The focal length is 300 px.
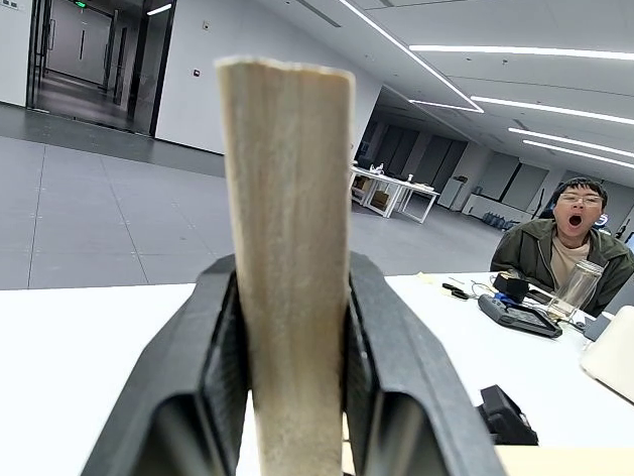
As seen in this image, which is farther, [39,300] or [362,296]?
[39,300]

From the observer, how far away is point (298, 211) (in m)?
0.061

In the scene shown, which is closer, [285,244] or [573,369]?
[285,244]

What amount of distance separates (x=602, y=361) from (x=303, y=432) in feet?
2.838

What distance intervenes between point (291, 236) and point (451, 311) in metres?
0.790

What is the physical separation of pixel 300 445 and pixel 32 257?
6.348 ft

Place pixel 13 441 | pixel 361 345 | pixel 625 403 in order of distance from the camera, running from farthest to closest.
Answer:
1. pixel 625 403
2. pixel 13 441
3. pixel 361 345

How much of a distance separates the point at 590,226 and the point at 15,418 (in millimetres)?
1599

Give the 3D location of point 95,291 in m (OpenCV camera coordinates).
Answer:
(-0.286, 0.070, 0.390)

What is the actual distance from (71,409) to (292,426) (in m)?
0.284

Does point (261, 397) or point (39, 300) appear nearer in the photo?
point (261, 397)

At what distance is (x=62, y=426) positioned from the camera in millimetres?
236

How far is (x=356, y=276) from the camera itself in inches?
2.87

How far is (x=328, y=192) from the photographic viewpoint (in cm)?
6.2

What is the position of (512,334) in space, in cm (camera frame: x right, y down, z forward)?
(48.2, 23.8, 75.0)

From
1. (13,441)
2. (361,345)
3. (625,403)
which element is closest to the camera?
(361,345)

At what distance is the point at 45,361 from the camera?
0.281 meters

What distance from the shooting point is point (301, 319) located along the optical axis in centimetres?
6.7

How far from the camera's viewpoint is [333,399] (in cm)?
7.4

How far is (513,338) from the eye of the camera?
72.4cm

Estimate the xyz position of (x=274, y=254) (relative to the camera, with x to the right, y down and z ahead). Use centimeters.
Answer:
(-0.9, 0.3, 6.3)

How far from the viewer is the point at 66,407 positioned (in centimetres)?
25.0
